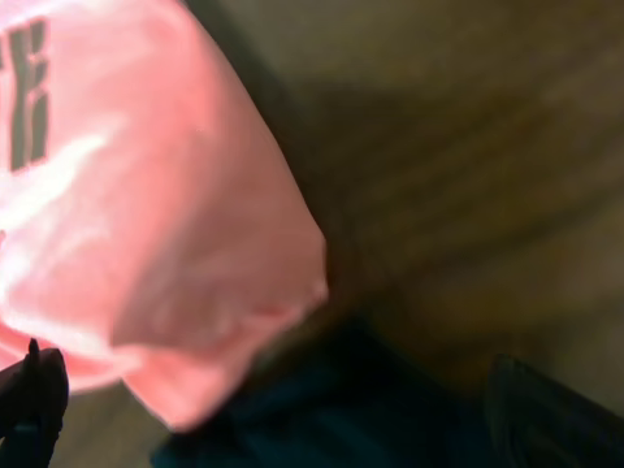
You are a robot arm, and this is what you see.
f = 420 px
Work out how far the surface at <609, 299> is from the camera's viewpoint. Round it. Reply in plain English.
Answer:
The distance from the camera to the surface at <609, 299> is 13 centimeters.
Could you work out the distance between the surface at <65, 378> and the surface at <499, 359>? Round it. Reply in plain English.
Answer:
The direct distance between the surface at <65, 378> and the surface at <499, 359> works out to 10 centimeters.
Which one is more distant from the lens: the surface at <16, 137> or the surface at <499, 359>? Reply in plain English.
Answer:
Of the surface at <16, 137> and the surface at <499, 359>, the one farther from the camera is the surface at <16, 137>.
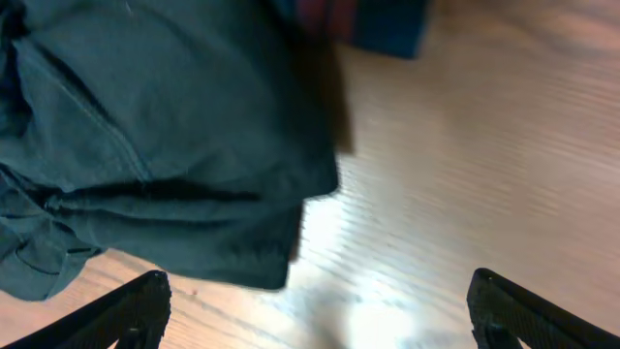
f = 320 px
Work out how far the surface at <73, 245> is from the camera's viewpoint. Round it. Reply in plain English.
Answer:
The distance from the camera to the surface at <73, 245> is 21 centimeters.
Could you work out the distance between the surface at <131, 118> and the surface at <180, 221>? Round it. Reply in plain English.
Answer:
The direct distance between the surface at <131, 118> and the surface at <180, 221> works out to 6 centimeters.
